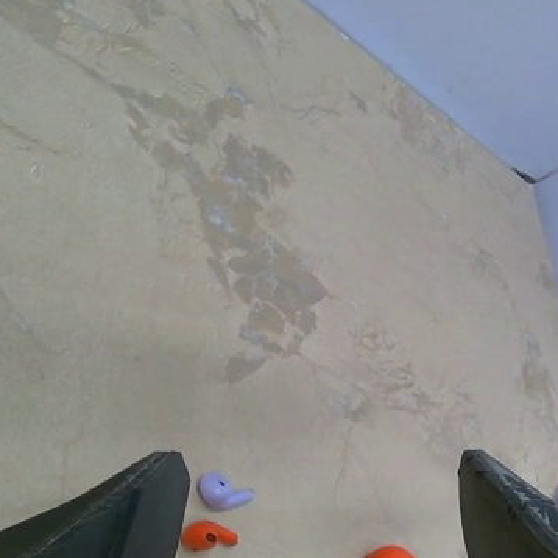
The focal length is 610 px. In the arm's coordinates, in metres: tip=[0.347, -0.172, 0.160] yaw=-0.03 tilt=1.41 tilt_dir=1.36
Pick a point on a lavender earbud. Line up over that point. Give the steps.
Lavender earbud: pixel (215, 490)
Where the gripper would land: (44, 546)
Offset right in the image ≈ 0.070 m
Offset up in the image ≈ 0.036 m
Image right, in the arm's axes = (cos(yaw), sin(yaw)) = (cos(-0.03), sin(-0.03)) = (1.000, -0.030)
Image up, in the arm's axes = (-sin(yaw), cos(yaw)) = (0.030, 1.000)
Move = offset right × image right + offset up × image up = 0.070 × (1.000, -0.030) + 0.036 × (0.030, 1.000) = (0.071, 0.034) m
Target = tip + move = (0.347, -0.172) + (0.071, 0.034) = (0.418, -0.138) m
Length of the move = √(0.071² + 0.034²) = 0.079 m
Lined up before moving (within 0.02 m)? 0.079 ≥ 0.02, so no
